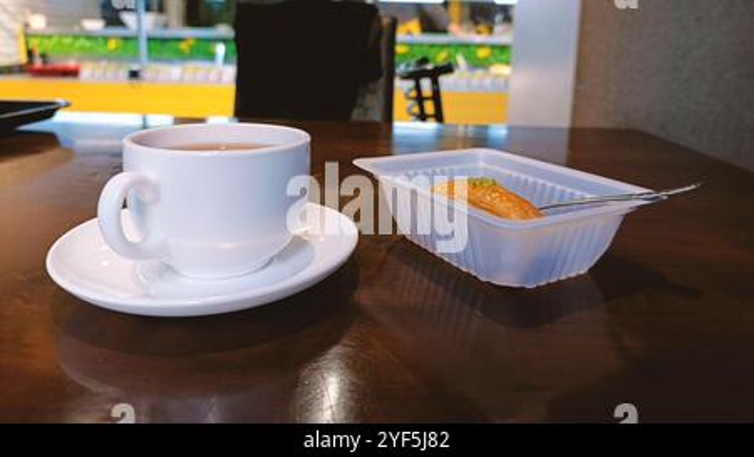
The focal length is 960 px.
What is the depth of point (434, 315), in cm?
46.5
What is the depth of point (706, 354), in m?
0.433
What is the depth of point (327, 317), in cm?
46.0
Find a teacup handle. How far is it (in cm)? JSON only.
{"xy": [114, 215], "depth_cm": 44.9}
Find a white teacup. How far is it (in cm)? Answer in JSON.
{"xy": [205, 196], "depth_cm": 45.4}
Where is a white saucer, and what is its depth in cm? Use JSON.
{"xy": [188, 293], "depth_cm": 45.8}
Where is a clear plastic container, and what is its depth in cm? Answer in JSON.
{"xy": [495, 233], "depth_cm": 47.1}
